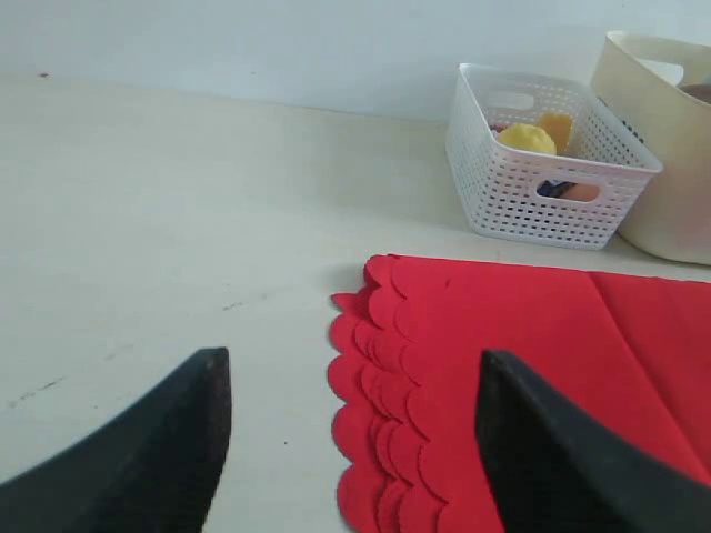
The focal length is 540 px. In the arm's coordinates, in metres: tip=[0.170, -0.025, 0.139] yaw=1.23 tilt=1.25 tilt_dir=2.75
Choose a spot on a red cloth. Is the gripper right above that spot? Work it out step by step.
Red cloth: pixel (620, 341)
Where the gripper would land: below the image
Error right in the image ≈ 0.218 m
Error up in the image ≈ 0.190 m
Image right, in the arm's axes = (cos(yaw), sin(yaw)) = (cos(1.23), sin(1.23)) = (0.334, 0.942)
Image up, in the arm's axes = (-sin(yaw), cos(yaw)) = (-0.942, 0.334)
Move = error right × image right + error up × image up = 0.218 × (0.334, 0.942) + 0.190 × (-0.942, 0.334) = (-0.106, 0.269) m
Target = tip + move = (0.170, -0.025) + (-0.106, 0.269) = (0.064, 0.244) m
Distance to move = √((-0.106)² + 0.269²) = 0.289 m
Lined up (within 0.02 m)? 0.289 ≥ 0.02, so no
